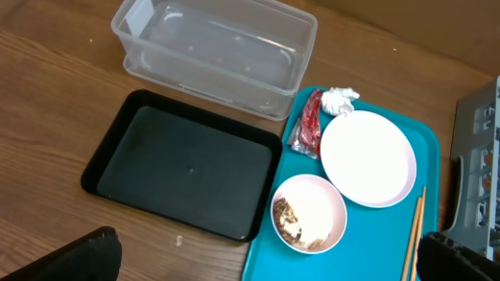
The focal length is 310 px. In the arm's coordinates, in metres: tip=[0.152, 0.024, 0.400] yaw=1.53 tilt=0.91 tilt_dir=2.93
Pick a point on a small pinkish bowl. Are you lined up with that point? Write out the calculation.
Small pinkish bowl: pixel (309, 181)
Spot straight below the gripper: (210, 269)
Gap right in the picture ≈ 0.145 m
Gap up in the picture ≈ 0.133 m
Picture right, in the arm's axes = (cos(yaw), sin(yaw)) = (cos(1.53), sin(1.53)) = (0.041, 0.999)
Picture up, in the arm's axes = (-sin(yaw), cos(yaw)) = (-0.999, 0.041)
Move = gap right × picture right + gap up × picture up = 0.145 × (0.041, 0.999) + 0.133 × (-0.999, 0.041) = (-0.127, 0.150) m
Goal = tip + move = (0.152, 0.024) + (-0.127, 0.150) = (0.025, 0.174) m
Distance to move = √((-0.127)² + 0.150²) = 0.197 m
Lined up (within 0.02 m)? 0.197 ≥ 0.02, so no
